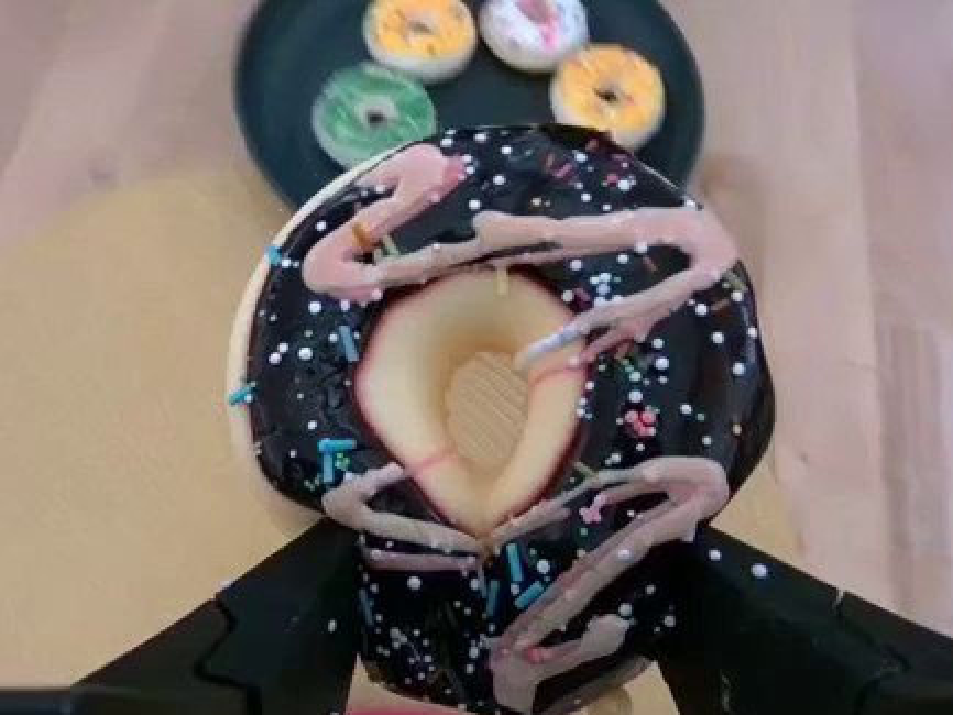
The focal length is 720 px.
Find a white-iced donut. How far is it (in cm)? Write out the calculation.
Position in the image: (551, 34)
Edge pixels: (483, 36), (586, 36)
Apparent size = 586 − 483 = 103 px
True size ≈ 4.6 cm
Distance from the camera = focal length × true size ÷ apparent size = 720 × 4.6 ÷ 103 = 32.2 cm
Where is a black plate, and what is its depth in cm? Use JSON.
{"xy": [302, 42], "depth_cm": 30.6}
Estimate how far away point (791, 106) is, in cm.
33.0
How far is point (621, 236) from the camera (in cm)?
9.0
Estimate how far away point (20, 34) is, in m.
0.322
